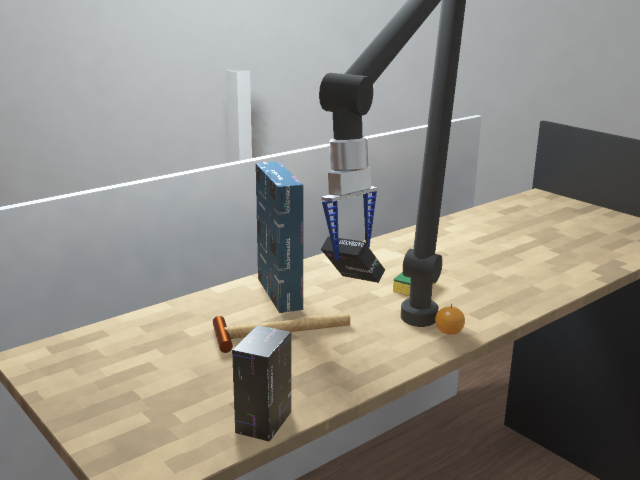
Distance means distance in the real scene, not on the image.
(1) Any idea how far pixel (x=298, y=43) is from pixel (x=378, y=91)? No need to be exact.
Solution: roughly 57 cm
(2) Depth-wise, which is further back, the hammer located at (x=290, y=325) or the box located at (x=354, y=260)?
Solution: the hammer
(3) What distance is pixel (x=368, y=106) from the camera at? No need to be exact.
Solution: roughly 118 cm
(4) I need to know: is pixel (x=264, y=225) nearer the camera than pixel (x=377, y=422) is? (Y/N)
Solution: Y
